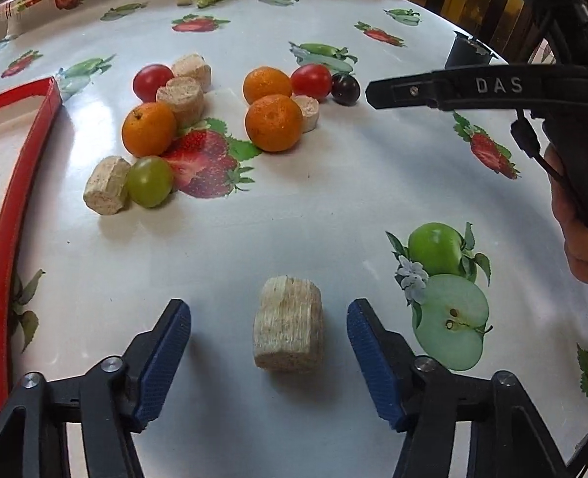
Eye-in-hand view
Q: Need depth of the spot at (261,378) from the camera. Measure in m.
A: 0.119 m
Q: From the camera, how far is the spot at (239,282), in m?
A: 0.140 m
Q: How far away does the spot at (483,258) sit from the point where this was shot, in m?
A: 0.174 m
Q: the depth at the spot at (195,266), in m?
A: 0.140 m
